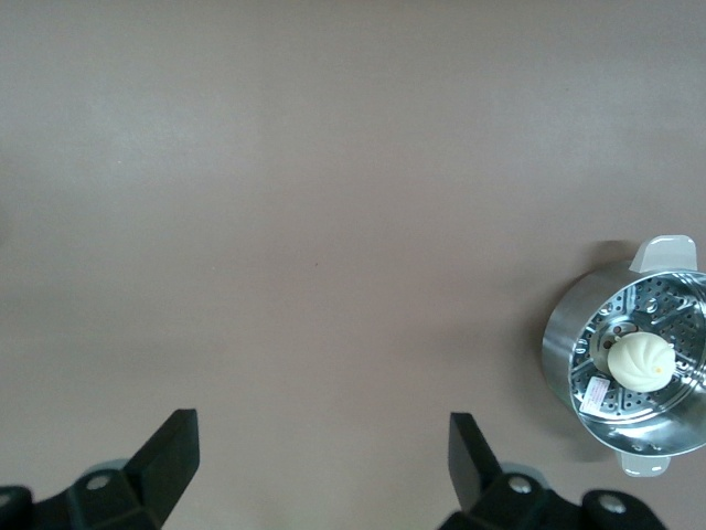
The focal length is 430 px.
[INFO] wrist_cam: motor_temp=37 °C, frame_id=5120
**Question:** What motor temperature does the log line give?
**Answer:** 37 °C

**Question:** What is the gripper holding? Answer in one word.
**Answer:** Nothing

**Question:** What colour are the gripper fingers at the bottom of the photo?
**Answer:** Black

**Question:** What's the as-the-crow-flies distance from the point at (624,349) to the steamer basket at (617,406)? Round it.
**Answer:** 11 cm

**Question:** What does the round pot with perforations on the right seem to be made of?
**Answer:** It seems to be made of shiny metal, probably stainless steel.

